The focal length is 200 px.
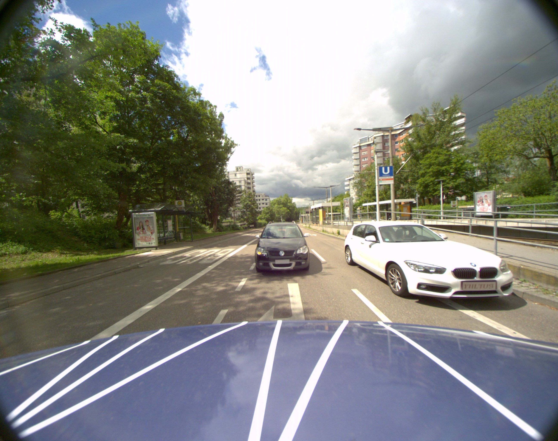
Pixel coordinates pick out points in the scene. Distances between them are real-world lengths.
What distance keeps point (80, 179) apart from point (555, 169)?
41894 mm

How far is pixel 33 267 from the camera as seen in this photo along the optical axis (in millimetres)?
8207

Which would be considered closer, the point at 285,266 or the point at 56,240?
the point at 285,266

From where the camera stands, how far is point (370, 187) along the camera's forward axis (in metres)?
54.3

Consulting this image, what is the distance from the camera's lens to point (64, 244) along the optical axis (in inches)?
462

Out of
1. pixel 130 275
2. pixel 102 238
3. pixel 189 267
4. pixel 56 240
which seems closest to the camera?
pixel 130 275

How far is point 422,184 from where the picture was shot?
40617 millimetres

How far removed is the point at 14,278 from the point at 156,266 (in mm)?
3828

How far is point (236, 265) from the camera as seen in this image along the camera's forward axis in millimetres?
7699

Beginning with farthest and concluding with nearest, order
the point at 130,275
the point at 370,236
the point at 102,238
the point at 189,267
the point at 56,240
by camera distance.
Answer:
the point at 102,238
the point at 56,240
the point at 189,267
the point at 130,275
the point at 370,236

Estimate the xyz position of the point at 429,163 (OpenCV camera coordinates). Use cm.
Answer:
(3056, -1213, 4012)

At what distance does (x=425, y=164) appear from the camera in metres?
41.6

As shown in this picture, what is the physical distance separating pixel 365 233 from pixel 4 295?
31.3 feet

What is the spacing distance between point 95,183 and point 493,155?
125 feet

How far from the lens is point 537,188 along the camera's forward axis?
94.2ft

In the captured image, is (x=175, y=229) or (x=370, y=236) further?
(x=175, y=229)

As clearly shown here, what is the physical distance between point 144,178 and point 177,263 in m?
10.2

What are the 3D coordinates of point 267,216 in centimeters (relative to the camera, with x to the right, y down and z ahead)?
(-449, -214, 7112)

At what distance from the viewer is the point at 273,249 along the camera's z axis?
5698mm

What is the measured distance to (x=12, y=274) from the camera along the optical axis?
6.96m

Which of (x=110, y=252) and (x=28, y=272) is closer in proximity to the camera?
(x=28, y=272)

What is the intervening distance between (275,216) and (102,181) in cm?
6691

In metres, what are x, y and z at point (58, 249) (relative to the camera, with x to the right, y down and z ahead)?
(-12.34, 1.47, 10.90)
